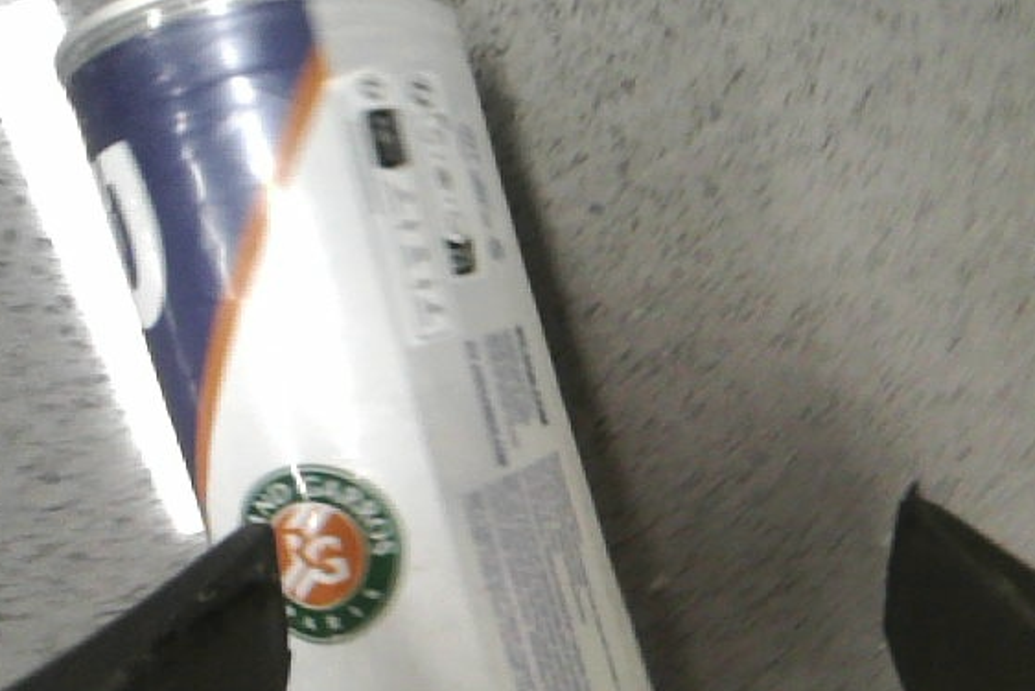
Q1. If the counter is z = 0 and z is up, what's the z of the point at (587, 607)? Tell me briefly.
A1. The point at (587, 607) is 6.4cm above the counter.

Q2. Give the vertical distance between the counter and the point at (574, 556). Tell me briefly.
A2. Relative to the counter, the height of the point at (574, 556) is 6.3cm.

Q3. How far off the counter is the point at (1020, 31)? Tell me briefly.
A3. The point at (1020, 31) is 0.0cm above the counter.

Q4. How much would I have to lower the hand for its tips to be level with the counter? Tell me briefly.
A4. The tool tip's height over the counter is 9.9cm.

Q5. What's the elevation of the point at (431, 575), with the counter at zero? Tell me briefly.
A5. The point at (431, 575) is 7.4cm above the counter.

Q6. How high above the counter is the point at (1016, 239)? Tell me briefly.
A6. The point at (1016, 239) is 0.0cm above the counter.

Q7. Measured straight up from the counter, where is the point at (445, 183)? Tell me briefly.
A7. Measured up from the counter, the point at (445, 183) is at 6.7cm.

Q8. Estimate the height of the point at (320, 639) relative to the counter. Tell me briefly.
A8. Relative to the counter, the height of the point at (320, 639) is 7.2cm.

